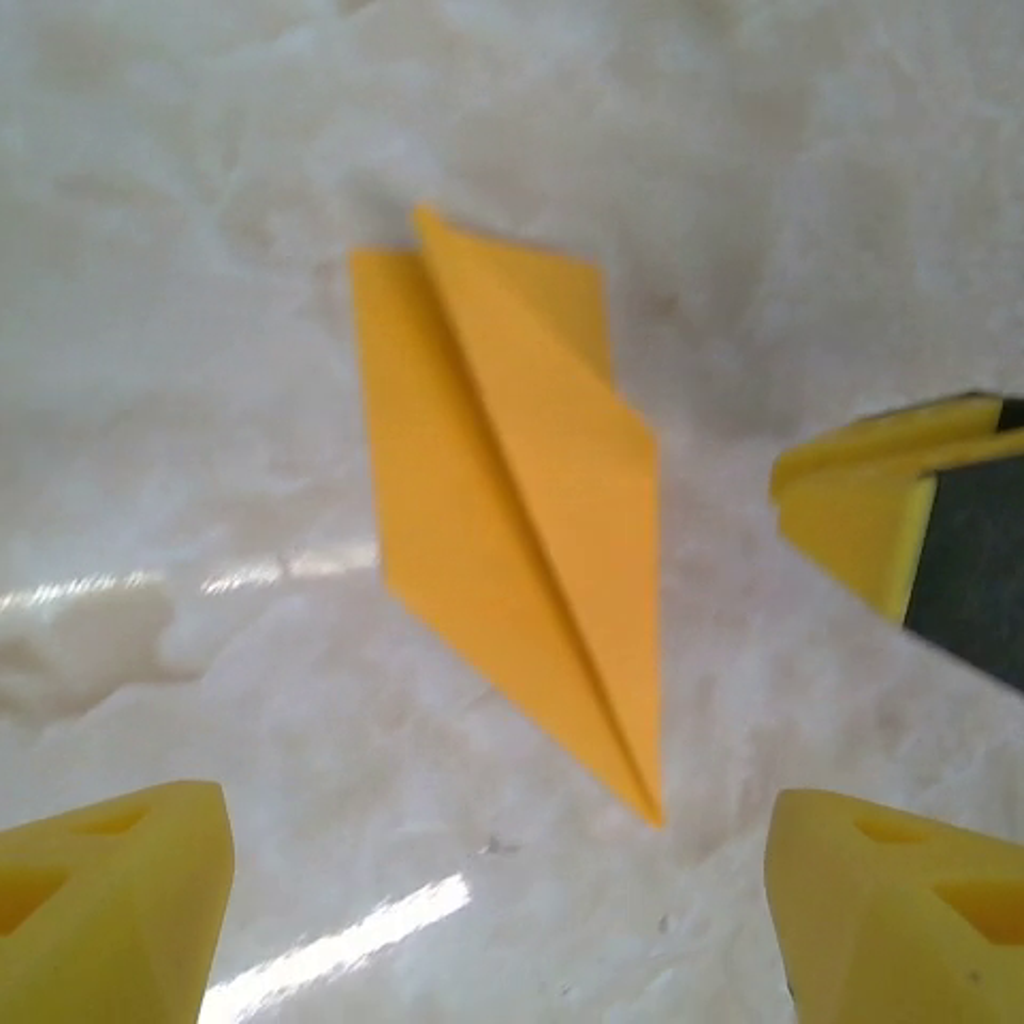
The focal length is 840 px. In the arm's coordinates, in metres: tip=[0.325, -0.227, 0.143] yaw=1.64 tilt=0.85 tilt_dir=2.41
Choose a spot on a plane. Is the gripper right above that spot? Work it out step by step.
Plane: pixel (510, 489)
Where the gripper would land: (152, 707)
Gap right in the image ~ 0.102 m
Gap up in the image ~ 0.059 m
Image right, in the arm's axes = (cos(yaw), sin(yaw)) = (cos(1.64), sin(1.64)) = (-0.069, 0.998)
Image up, in the arm's axes = (-sin(yaw), cos(yaw)) = (-0.998, -0.069)
Move = gap right * image right + gap up * image up = 0.102 * (-0.069, 0.998) + 0.059 * (-0.998, -0.069) = (-0.066, 0.098) m
Target = tip + move = (0.325, -0.227) + (-0.066, 0.098) = (0.259, -0.129) m
Distance to move = sqrt((-0.066)**2 + 0.098**2) = 0.118 m
Lined up (within 0.02 m)? 0.118 >= 0.02, so no
